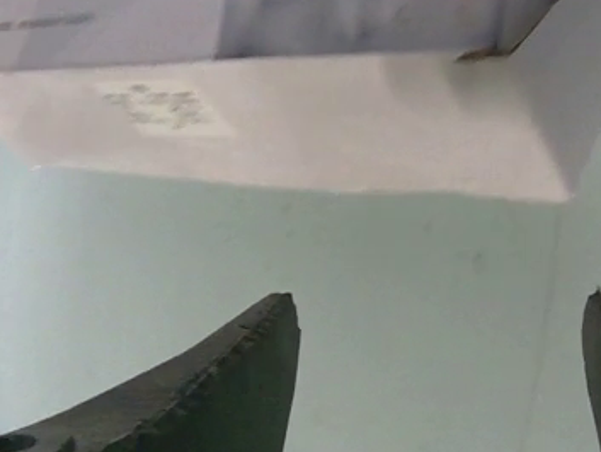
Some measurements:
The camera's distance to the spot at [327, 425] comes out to 31.9 cm.
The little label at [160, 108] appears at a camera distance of 25.7 cm.
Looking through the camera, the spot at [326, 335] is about 31.9 cm away.
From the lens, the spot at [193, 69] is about 22.7 cm away.
